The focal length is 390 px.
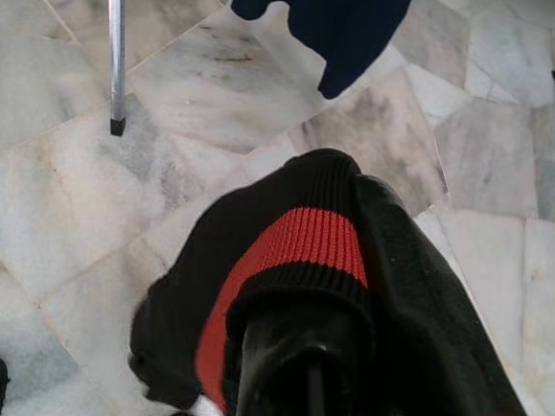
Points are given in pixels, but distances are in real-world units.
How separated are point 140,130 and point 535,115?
3.145ft

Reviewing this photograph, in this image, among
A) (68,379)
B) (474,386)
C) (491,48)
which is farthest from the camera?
(491,48)

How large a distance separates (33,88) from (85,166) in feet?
0.61

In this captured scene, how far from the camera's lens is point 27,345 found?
0.59m

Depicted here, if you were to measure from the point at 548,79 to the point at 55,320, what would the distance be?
1276mm

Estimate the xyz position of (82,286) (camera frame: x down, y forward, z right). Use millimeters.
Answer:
(129, 633, -320)

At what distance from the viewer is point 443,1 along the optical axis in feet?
3.44

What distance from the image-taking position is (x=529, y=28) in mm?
1088

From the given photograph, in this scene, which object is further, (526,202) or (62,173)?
(526,202)

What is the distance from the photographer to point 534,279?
0.85 m

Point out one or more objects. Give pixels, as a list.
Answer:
- black garment (253, 268)

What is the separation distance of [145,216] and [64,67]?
342 millimetres

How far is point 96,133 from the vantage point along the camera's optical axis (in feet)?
2.35

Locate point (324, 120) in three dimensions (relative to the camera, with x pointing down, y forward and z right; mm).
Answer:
(-191, 850, 103)

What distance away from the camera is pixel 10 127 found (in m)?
0.69

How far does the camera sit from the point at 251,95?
825 millimetres

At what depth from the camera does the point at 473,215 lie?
866 mm

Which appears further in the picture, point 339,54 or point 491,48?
point 491,48
